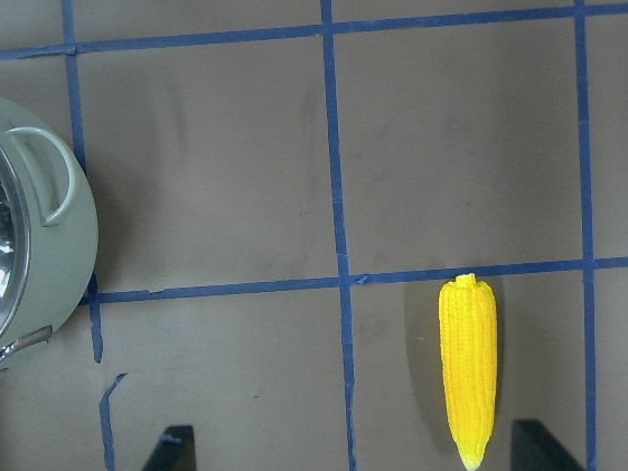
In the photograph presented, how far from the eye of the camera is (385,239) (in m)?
0.50

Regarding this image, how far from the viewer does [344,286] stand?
1.647 ft

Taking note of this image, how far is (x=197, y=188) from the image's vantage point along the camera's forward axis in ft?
1.63

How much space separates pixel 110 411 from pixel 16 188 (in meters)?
0.25

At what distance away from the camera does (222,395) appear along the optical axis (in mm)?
508

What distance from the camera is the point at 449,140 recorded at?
1.619ft

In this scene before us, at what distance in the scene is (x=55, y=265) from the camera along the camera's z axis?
40.5cm

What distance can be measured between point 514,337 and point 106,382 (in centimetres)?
40.2

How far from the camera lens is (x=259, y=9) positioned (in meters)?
0.49

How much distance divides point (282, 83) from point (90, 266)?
0.796 feet

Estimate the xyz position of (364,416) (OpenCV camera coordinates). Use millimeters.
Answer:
(50, 179, 509)

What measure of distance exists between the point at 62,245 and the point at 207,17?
246mm

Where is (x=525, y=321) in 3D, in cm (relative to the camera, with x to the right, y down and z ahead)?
(20.5, 8.4, 50.4)

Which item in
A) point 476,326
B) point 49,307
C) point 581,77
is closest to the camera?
point 49,307

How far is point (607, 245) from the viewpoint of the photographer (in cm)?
50.0

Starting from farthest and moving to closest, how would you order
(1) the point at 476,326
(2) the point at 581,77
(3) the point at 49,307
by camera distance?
(2) the point at 581,77
(1) the point at 476,326
(3) the point at 49,307

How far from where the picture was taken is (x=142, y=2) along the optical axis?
48.5 centimetres

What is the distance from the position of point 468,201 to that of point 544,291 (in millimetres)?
115

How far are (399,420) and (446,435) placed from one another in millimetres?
49

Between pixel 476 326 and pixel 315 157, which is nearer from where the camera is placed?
pixel 476 326

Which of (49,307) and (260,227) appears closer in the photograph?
(49,307)

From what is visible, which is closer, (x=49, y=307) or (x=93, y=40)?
(x=49, y=307)

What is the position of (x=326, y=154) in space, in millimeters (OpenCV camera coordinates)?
(12, -76, 494)
